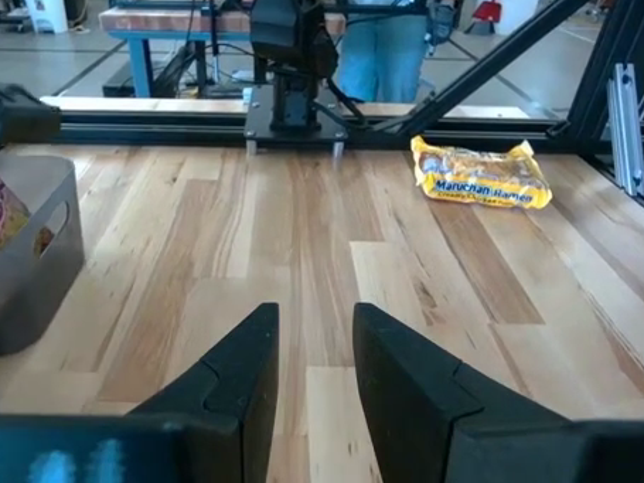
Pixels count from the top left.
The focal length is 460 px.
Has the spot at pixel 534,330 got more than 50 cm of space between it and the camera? No
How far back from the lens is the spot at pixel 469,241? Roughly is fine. 43 cm
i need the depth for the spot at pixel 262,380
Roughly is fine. 7 cm
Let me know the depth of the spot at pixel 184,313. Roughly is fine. 33 cm
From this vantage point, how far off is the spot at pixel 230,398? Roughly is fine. 6 cm
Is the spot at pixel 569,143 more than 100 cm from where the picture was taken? No
